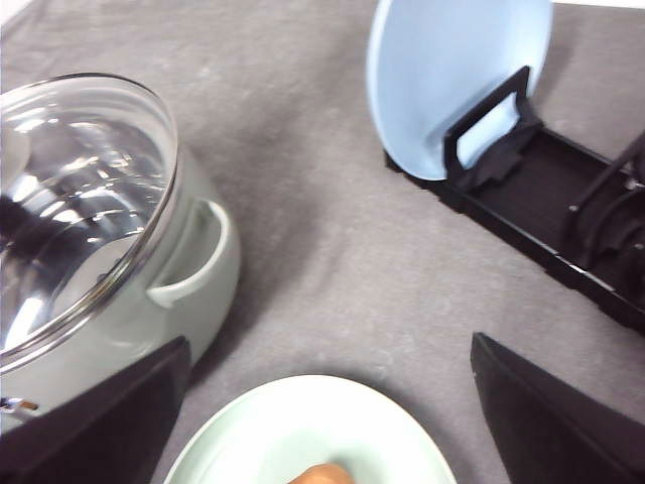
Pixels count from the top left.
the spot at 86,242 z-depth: 42.6 centimeters
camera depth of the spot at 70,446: 7.4 centimeters
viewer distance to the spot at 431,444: 29.0 centimeters
